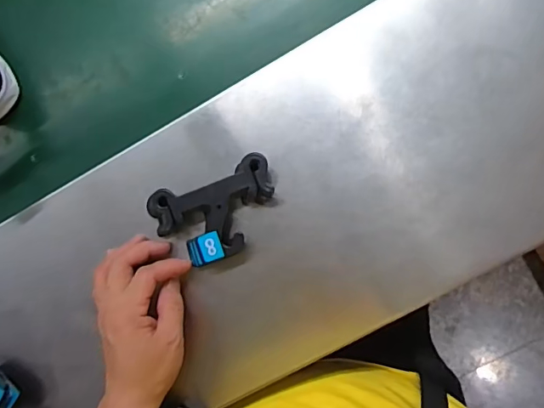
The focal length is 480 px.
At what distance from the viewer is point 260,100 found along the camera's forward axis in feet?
1.383

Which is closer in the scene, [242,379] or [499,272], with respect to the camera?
[242,379]

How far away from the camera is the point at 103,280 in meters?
0.392

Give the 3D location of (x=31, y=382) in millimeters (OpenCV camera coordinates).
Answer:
(-228, 168, 452)

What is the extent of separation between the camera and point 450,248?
39.3cm

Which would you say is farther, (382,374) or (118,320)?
(382,374)

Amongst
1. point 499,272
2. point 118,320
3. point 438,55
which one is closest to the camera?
point 118,320

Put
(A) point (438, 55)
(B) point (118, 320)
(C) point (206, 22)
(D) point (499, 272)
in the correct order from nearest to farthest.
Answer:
(B) point (118, 320) → (A) point (438, 55) → (C) point (206, 22) → (D) point (499, 272)

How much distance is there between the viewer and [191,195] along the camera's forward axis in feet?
1.336

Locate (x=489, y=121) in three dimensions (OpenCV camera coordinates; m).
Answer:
(0.174, -0.067, 0.395)

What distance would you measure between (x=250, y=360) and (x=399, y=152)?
21.9 cm

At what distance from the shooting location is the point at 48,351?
0.446 m

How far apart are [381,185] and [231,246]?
0.441 feet

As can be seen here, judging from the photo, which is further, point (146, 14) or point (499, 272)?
point (499, 272)

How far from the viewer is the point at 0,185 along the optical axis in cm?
48.2

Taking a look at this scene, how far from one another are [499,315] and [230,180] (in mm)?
877

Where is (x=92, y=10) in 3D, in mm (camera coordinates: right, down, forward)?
(-174, -187, 451)

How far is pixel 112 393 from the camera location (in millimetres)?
378

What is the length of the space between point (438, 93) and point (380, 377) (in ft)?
0.840

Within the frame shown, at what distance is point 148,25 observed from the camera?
45.0cm

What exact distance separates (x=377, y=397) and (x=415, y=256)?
0.130 metres

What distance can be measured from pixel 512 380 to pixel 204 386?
0.875 metres

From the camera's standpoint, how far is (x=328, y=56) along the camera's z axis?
419mm
